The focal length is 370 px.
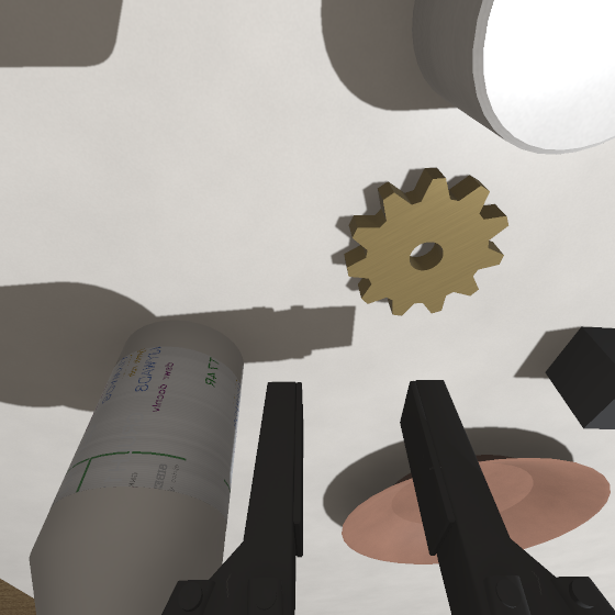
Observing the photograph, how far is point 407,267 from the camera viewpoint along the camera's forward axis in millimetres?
131

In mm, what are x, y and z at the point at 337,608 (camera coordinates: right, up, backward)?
(39, -392, -486)

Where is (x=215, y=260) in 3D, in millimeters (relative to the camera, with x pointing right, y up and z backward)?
(-33, 17, -136)

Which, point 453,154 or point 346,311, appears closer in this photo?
point 453,154

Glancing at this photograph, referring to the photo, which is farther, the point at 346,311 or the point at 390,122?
the point at 346,311

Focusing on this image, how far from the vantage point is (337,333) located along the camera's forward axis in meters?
0.16

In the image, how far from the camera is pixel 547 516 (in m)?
0.28

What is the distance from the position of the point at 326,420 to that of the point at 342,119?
15.2 centimetres

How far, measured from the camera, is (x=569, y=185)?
0.12 m

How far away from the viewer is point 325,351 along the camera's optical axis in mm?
170

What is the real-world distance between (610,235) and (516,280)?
0.111ft

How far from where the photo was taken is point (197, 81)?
0.327ft

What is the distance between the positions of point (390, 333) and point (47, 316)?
141mm

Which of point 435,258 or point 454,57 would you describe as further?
point 435,258

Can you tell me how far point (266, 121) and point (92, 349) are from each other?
12.2 cm

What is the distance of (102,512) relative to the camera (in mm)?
97

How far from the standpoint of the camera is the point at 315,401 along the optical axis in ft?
0.64
